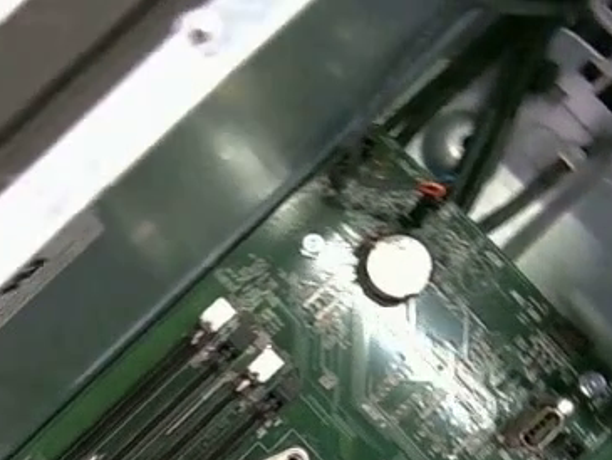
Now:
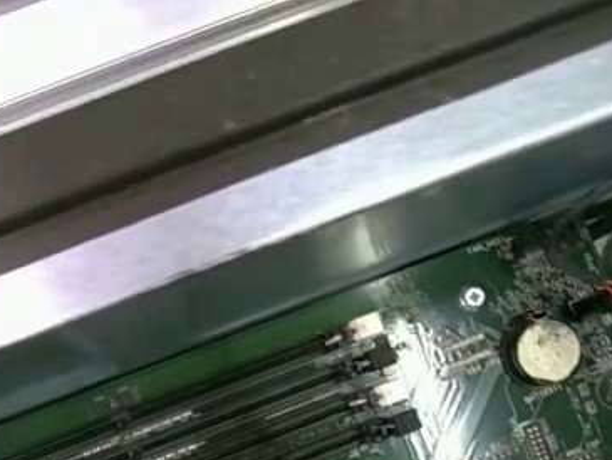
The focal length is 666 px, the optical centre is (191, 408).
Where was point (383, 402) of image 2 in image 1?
[262, 377]
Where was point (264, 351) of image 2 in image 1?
[140, 372]
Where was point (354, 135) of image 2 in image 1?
out of view
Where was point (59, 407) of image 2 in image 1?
out of view
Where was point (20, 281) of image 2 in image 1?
out of view
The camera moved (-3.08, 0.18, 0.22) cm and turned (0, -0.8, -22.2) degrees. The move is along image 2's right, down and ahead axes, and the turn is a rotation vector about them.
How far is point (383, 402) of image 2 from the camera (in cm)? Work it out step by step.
Match in image 1: (262, 377)
Lens distortion: small
With the camera's turn undone = (262, 377) rotated by (0, 0.8, 22.2) degrees = (278, 408)
Disparity in x = 278 - 383 = -105 px
Pixels from centre = 278 - 191 = 87 px
Depth = (focal length * move right - pixels from centre * move ahead) / disparity = (666 * (-3.08) - 87 * 0.22) / (-105) = (-2051.28 - 19.14) / (-105) = -2070.42 / (-105) = 19.7 cm
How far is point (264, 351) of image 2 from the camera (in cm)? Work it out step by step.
Match in image 1: (140, 372)
Lens distortion: small
With the camera's turn undone = (140, 372) rotated by (0, 0.8, 22.2) degrees = (166, 357)
Disparity in x = 166 - 264 = -98 px
Pixels from centre = 166 - 191 = -25 px
Depth = (focal length * move right - pixels from centre * move ahead) / disparity = (666 * (-3.08) - (-25) * 0.22) / (-98) = (-2051.28 - (-5.5)) / (-98) = -2045.78 / (-98) = 20.9 cm
